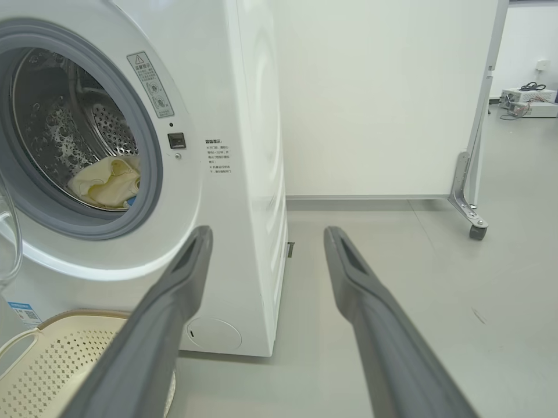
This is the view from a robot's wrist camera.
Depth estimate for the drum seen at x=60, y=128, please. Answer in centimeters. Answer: 70.4 cm
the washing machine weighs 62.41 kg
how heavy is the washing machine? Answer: 62.41 kg
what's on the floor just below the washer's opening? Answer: a cream basket with holes
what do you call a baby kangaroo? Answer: a joey
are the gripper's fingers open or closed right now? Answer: open
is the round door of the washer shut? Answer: no, it's open
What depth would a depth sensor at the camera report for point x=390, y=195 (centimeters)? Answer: 110.3 cm
